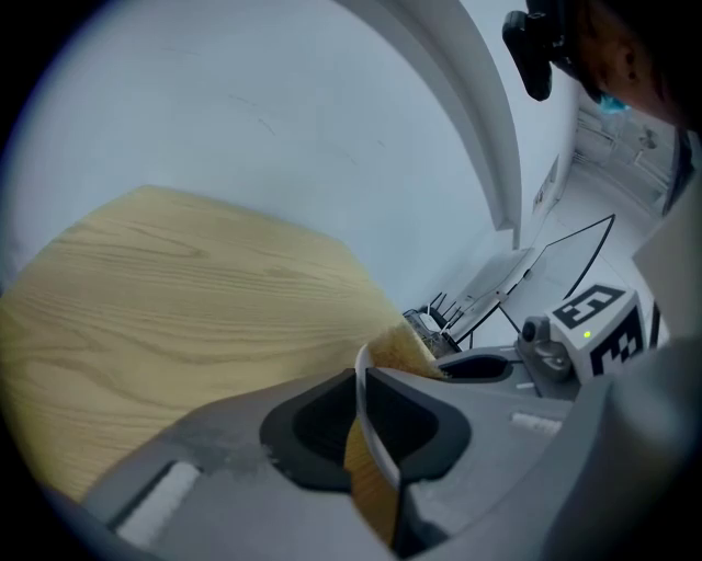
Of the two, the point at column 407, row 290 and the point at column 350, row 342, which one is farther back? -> the point at column 407, row 290
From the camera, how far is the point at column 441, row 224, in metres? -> roughly 0.738m
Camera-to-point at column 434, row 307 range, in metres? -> roughly 1.454m
